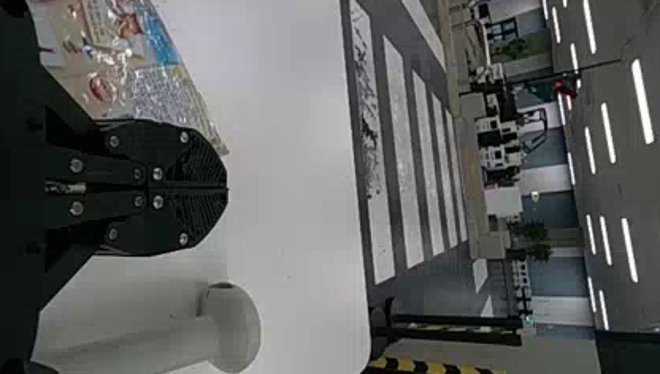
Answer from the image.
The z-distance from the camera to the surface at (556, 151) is 12.80 m.
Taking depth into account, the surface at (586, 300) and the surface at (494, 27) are 10.92 m apart.
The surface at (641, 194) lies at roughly 5.57 m from the camera.
